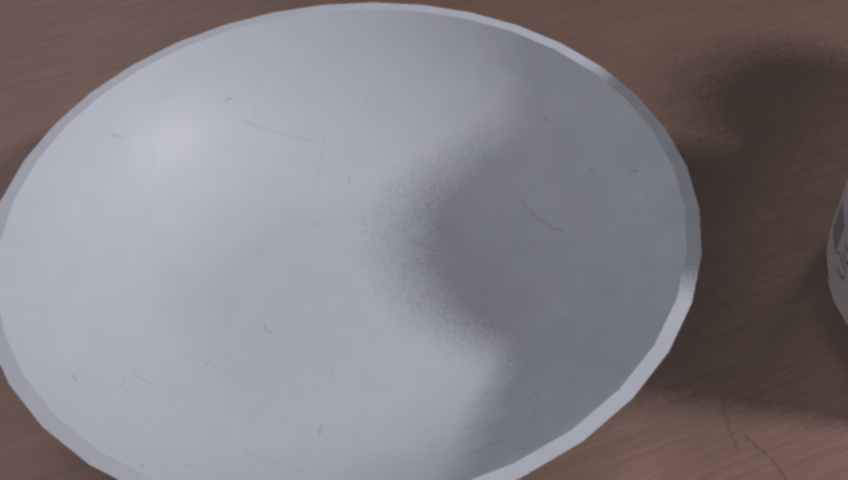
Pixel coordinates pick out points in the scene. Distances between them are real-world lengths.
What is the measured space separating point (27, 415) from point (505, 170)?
13.0 cm

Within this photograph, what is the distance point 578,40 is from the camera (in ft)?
1.10

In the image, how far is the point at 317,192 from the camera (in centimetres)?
28.6

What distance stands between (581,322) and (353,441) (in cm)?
5.7

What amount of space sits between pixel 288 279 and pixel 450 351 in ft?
0.15

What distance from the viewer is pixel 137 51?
33.9cm

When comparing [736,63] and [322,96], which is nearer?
[322,96]

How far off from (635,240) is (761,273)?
4.1 cm

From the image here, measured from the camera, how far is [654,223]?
0.24 metres

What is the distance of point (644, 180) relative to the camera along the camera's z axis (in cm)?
25.0

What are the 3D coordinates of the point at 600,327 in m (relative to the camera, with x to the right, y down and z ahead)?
(0.039, 0.019, 0.237)

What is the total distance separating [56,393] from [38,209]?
0.05 m

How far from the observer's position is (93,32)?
347mm

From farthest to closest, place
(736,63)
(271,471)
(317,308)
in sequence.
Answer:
(736,63), (317,308), (271,471)

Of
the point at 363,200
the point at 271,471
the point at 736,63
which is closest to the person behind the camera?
the point at 271,471

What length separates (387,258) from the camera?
0.27 metres

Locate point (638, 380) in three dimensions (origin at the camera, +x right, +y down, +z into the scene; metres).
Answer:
(0.040, 0.026, 0.201)

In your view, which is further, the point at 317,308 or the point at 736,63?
the point at 736,63

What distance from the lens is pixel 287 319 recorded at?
25.6 centimetres

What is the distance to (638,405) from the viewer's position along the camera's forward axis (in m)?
0.24

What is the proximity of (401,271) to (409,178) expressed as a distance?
0.107ft

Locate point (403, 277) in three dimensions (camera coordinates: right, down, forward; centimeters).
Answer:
(-0.5, 0.9, 26.4)
